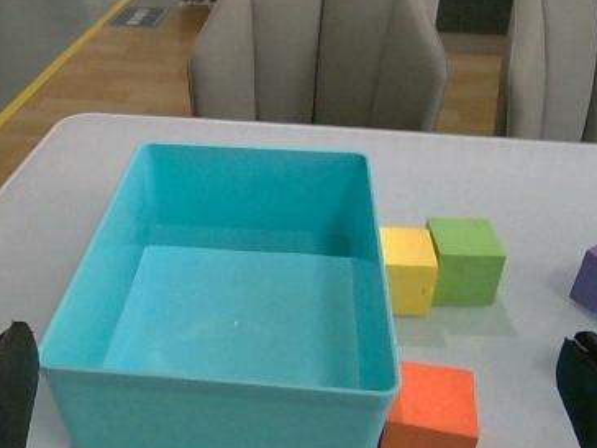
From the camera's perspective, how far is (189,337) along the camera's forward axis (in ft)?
1.91

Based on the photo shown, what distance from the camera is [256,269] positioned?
2.188 feet

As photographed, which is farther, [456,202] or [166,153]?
[456,202]

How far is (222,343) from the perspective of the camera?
1.890 ft

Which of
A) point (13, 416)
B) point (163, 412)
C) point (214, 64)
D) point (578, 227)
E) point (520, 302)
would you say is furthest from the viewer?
point (214, 64)

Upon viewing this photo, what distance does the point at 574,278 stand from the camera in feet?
2.27

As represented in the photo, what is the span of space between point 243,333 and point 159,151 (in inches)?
8.37

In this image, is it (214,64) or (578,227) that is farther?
(214,64)

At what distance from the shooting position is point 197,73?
100.1 cm

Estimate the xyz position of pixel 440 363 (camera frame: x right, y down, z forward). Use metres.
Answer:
(0.120, 0.119, 0.576)

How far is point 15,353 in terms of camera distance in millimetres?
89

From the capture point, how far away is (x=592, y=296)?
63.5 cm

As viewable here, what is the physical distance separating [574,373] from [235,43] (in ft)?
3.13

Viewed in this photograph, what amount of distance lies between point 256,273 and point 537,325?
0.876 ft

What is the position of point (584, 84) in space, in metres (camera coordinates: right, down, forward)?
(0.446, -0.219, 1.067)

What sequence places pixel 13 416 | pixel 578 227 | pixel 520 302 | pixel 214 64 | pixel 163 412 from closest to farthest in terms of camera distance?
1. pixel 13 416
2. pixel 163 412
3. pixel 520 302
4. pixel 578 227
5. pixel 214 64

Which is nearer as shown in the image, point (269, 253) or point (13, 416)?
point (13, 416)

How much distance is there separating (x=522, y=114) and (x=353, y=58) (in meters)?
0.27

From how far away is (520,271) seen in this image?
0.69 m

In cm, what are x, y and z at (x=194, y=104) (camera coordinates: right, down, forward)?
(-16.6, -19.0, 102.4)

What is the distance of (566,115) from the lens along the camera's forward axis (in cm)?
107.0

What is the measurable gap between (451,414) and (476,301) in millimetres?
201

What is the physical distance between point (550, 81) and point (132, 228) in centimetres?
72.6
